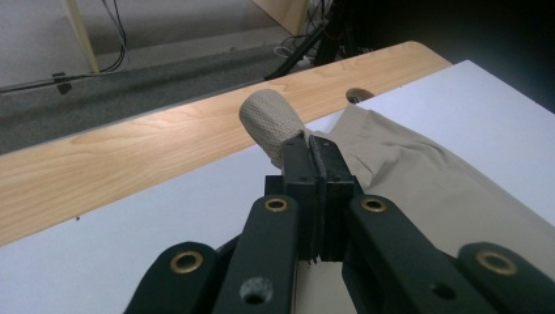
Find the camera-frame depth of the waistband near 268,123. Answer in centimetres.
Roughly 13.1 cm from the viewpoint.

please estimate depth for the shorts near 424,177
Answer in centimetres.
The depth is 29.9 cm.

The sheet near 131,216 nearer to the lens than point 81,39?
yes

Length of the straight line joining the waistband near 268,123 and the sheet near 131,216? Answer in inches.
Straight line: 6.0 in.

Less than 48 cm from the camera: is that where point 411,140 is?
yes

